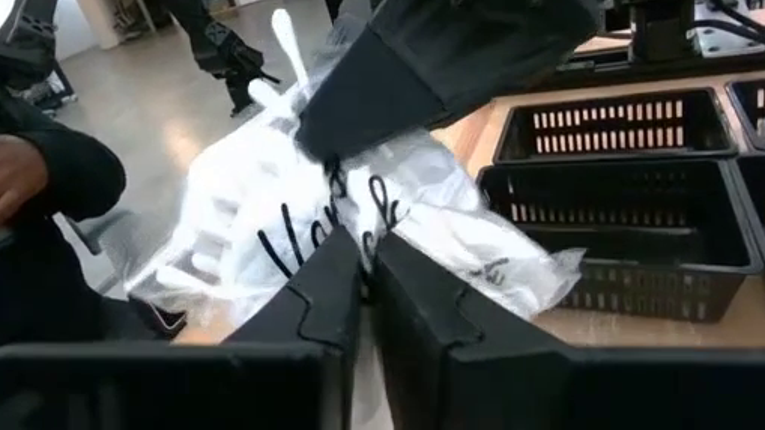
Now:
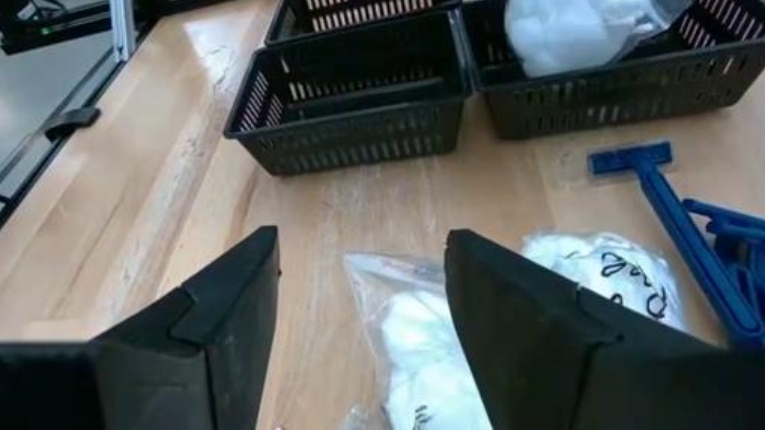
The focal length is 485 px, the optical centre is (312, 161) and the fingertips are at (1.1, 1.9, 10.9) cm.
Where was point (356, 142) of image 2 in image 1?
[593, 287]
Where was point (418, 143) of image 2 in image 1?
[672, 305]
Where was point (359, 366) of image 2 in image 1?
out of view
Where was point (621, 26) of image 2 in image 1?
out of view
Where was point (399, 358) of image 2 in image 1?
out of view
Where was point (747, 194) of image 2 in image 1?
out of view
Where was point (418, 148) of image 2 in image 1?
[671, 310]
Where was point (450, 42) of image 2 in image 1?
[721, 196]
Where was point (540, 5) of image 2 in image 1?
out of view
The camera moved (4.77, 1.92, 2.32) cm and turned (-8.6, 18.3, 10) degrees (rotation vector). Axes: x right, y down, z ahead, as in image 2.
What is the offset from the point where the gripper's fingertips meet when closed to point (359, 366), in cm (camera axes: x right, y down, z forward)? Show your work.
Same point in image 1: out of view, so can't triangulate
Depth by eye: about 23.0 cm
Right of the camera = (x - centre x) * depth / focal length = (359 - 312) * 23.0 / 485 = 2.2 cm
Down from the camera = (y - centre y) * depth / focal length = (366 - 161) * 23.0 / 485 = 9.7 cm
From the fingertips = (right, down, depth) - fingertips = (2.2, 9.7, 23.0) - (1.1, 1.9, 10.9) = (1.1, 7.8, 12.1) cm
Between the fingers? no
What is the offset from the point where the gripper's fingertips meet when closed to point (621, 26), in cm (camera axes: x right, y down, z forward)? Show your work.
Same point in image 1: out of view, so can't triangulate
Depth by eye: about 25.5 cm
Right of the camera: about 16.5 cm
Down from the camera: about -7.2 cm
From the fingertips = (right, down, depth) - fingertips = (16.5, -7.2, 25.5) - (1.1, 1.9, 10.9) = (15.4, -9.1, 14.6) cm
Between the fingers? no
